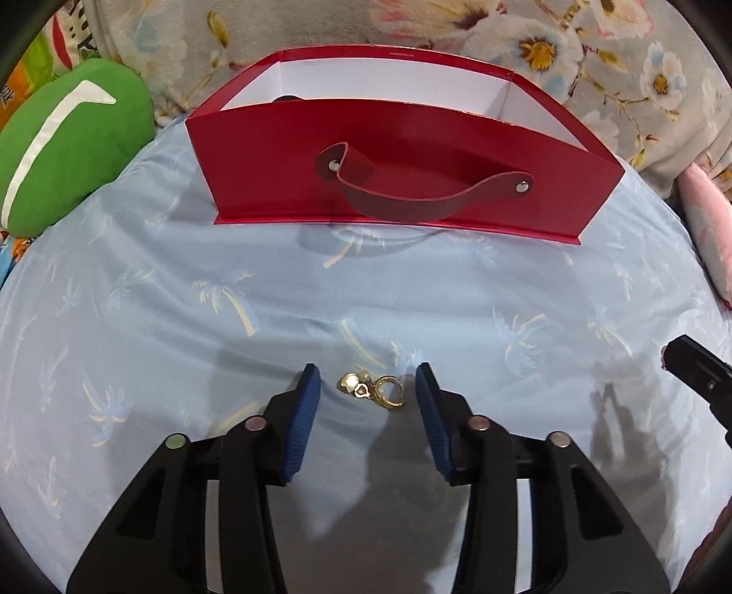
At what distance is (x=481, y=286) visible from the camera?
0.167 m

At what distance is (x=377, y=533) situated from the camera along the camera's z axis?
85 mm

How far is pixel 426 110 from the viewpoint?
0.418 ft

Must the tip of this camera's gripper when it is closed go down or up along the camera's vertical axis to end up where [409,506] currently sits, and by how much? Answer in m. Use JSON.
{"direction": "down", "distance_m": 0.052}

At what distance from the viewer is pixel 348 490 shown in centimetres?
9.6

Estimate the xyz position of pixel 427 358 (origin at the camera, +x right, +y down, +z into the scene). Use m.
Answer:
(0.030, 0.031, 0.135)

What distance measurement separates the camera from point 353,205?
0.157 metres

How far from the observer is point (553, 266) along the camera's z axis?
185 millimetres

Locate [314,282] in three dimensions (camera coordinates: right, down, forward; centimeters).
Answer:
(-2.9, -0.9, 16.1)

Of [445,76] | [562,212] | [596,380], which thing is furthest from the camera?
[445,76]

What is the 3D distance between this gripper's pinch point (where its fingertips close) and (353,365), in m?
0.006

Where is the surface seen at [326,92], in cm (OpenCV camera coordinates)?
(-5.3, -27.4, 30.3)

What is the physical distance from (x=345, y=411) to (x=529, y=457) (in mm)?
79

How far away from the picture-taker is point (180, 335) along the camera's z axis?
5.21 inches

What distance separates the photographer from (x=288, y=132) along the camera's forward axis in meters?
0.139

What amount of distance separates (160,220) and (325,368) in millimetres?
201

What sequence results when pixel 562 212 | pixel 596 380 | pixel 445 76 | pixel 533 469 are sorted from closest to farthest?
pixel 533 469 → pixel 596 380 → pixel 562 212 → pixel 445 76

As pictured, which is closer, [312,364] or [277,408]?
[277,408]

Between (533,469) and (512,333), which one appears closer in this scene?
(533,469)

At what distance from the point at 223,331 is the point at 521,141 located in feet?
0.681

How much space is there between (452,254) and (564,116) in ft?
0.723

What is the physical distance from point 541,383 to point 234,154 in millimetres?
227

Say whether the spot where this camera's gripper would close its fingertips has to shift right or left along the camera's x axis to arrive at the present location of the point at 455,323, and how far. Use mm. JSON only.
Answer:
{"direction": "right", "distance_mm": 49}

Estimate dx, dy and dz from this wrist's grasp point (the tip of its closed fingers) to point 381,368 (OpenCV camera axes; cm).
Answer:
(0.8, -0.1, 0.1)

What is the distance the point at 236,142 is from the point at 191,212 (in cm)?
9.5

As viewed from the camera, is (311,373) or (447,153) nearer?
(311,373)

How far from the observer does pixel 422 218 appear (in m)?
0.161
